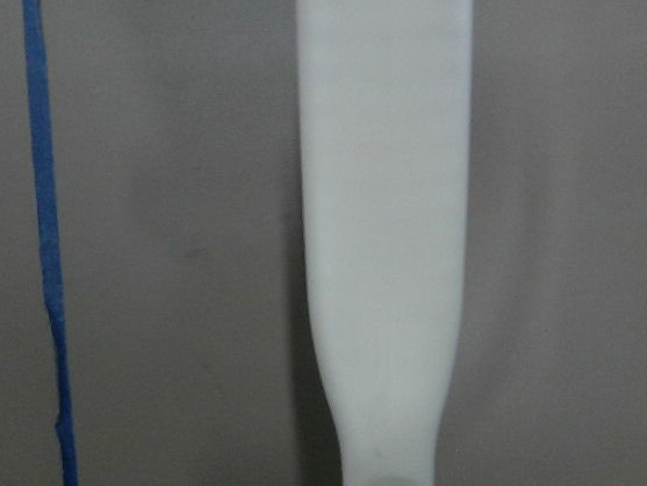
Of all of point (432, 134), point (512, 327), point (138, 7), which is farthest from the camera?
point (512, 327)

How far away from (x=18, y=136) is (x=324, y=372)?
21.7 cm

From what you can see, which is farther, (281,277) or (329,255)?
(281,277)

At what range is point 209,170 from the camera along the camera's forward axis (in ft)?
0.861

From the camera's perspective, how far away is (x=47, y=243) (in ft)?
0.877

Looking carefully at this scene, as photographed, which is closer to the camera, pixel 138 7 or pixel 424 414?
pixel 424 414

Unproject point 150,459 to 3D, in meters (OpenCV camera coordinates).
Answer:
(-0.090, 0.112, 0.283)

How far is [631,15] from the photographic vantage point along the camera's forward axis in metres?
0.252

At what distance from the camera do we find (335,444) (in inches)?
11.08

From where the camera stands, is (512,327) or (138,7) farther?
(512,327)

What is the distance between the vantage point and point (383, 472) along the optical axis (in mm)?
122

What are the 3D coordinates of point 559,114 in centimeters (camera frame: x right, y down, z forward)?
(11.5, -6.3, 25.8)

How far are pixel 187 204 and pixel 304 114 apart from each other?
162mm

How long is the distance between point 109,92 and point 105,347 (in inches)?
4.95

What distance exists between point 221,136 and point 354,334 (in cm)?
17.0

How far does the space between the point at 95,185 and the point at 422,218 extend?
201mm

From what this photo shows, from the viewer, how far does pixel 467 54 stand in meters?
0.108

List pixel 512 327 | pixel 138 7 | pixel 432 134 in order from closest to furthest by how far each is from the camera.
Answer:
pixel 432 134
pixel 138 7
pixel 512 327

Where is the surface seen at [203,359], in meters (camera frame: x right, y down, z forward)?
(-0.061, 0.059, 0.275)

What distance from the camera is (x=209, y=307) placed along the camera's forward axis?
27.2 cm

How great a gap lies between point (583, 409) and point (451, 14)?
0.244 m

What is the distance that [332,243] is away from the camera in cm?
11.4

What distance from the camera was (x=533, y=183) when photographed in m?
0.263
